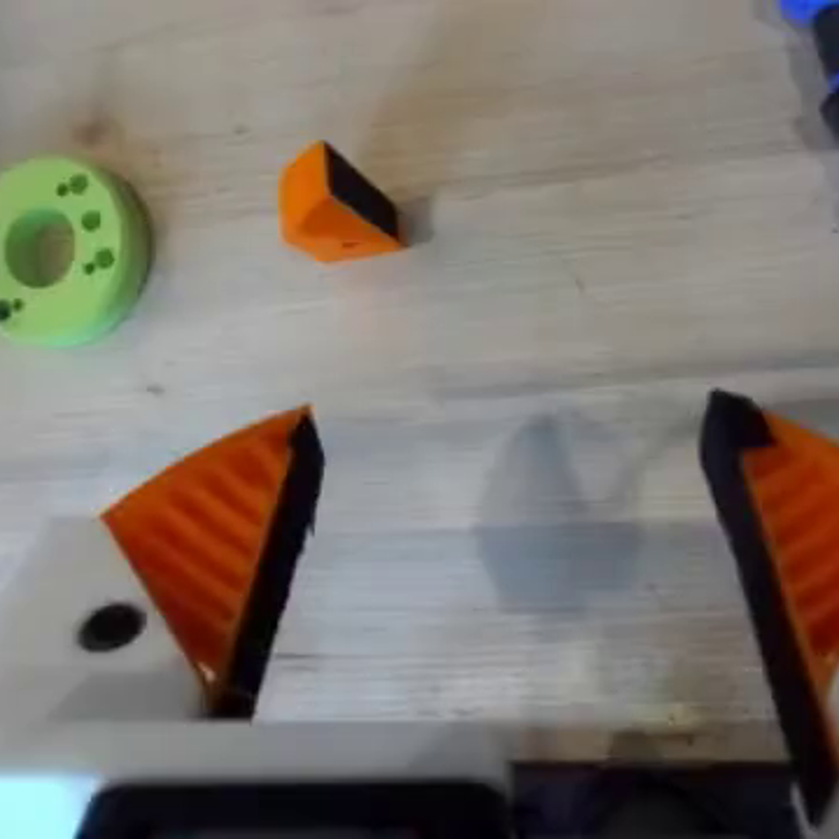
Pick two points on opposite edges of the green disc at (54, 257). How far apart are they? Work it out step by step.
True size ≈ 8.9 cm
Endpoints: (47, 343), (63, 159)
Size in pixels = sqrt((63 - 47)^2 + (343 - 159)^2) = 185 px
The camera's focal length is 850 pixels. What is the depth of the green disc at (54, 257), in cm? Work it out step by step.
Distance = focal length * true size / size in pixels = 850 * 8.9 / 185 = 40.9 cm
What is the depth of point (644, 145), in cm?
37.4
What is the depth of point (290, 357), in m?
0.399
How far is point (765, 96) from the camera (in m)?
0.366
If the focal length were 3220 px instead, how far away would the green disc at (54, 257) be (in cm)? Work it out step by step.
Distance = focal length * true size / size in pixels = 3220 * 8.9 / 185 = 154.9 cm
